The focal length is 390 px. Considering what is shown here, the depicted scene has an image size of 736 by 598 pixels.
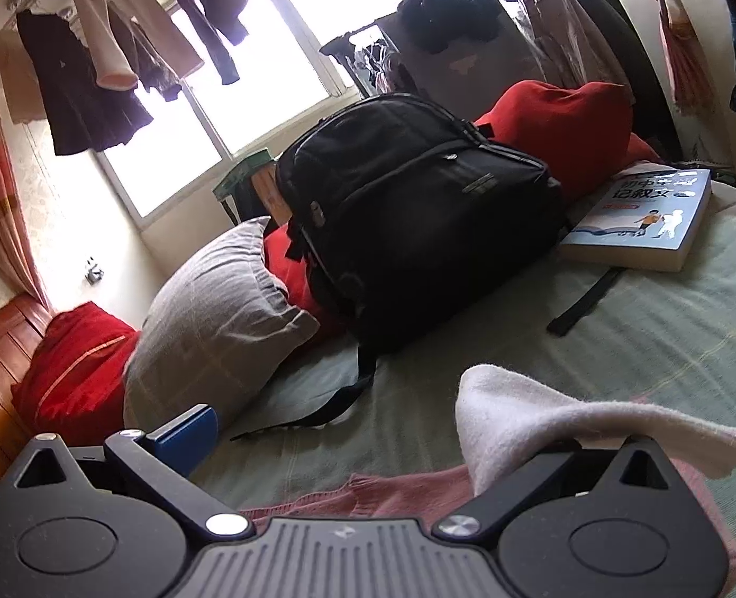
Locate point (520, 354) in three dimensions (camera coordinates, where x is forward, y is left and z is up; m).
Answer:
(0.381, -0.157, -0.056)

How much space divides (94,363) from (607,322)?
1179mm

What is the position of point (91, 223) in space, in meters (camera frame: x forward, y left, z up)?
(1.921, 1.651, 0.482)

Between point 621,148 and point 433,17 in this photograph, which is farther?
point 433,17

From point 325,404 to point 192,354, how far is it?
26.7 cm

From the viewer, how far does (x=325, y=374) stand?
22.18 inches

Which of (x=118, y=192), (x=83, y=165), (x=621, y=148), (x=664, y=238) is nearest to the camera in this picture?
(x=664, y=238)

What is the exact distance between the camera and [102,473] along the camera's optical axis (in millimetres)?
70

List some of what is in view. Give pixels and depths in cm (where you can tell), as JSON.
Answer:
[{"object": "black backpack", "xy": [411, 210], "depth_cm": 43.9}, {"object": "window", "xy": [166, 154]}, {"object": "grey pillow", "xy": [210, 327], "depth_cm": 59.5}, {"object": "blue book", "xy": [644, 216], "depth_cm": 43.3}]

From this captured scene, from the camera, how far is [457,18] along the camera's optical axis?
4.044 feet

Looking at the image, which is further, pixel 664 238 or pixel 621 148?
pixel 621 148

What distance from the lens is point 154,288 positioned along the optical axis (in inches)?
90.86

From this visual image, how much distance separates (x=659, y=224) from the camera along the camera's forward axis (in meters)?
0.395

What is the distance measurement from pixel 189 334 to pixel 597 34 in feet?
5.839

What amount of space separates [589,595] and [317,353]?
2.000ft

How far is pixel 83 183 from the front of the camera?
6.422 ft

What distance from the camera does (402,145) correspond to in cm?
50.0

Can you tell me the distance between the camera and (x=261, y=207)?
1724 millimetres
